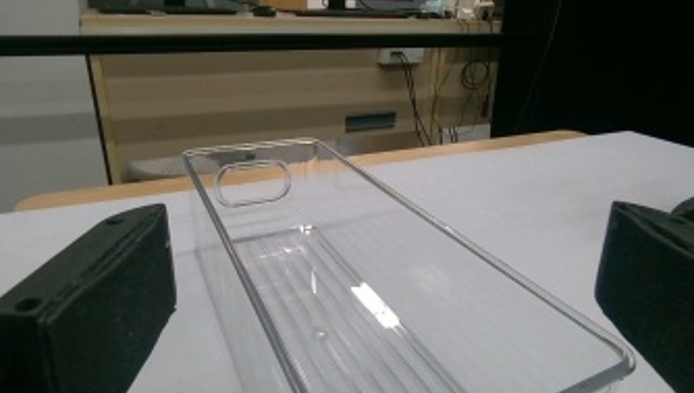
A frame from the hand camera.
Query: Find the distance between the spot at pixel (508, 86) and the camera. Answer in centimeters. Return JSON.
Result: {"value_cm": 156.6}
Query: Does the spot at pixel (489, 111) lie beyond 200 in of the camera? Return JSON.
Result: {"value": false}
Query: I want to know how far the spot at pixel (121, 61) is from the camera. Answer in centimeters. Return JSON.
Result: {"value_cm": 125.8}
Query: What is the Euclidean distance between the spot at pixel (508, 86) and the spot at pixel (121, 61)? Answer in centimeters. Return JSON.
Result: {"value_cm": 123.8}
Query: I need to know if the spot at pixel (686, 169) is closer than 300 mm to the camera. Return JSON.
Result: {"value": false}
